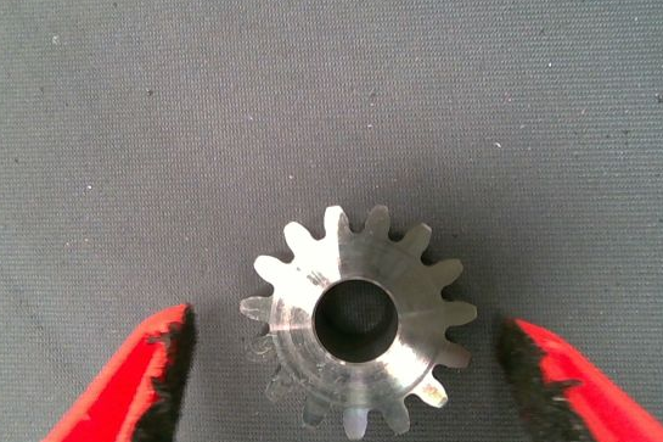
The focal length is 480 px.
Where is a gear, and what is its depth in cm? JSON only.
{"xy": [358, 380], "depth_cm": 8.8}
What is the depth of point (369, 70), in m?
0.11
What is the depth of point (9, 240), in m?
0.12
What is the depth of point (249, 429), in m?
0.11
